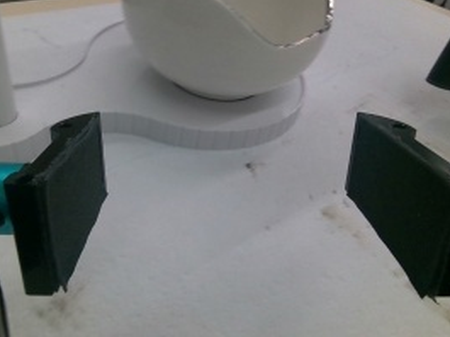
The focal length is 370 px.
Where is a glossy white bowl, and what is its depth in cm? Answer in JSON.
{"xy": [209, 36], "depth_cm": 19.0}
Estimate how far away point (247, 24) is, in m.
0.186
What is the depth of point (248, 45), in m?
0.192
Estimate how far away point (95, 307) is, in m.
0.146
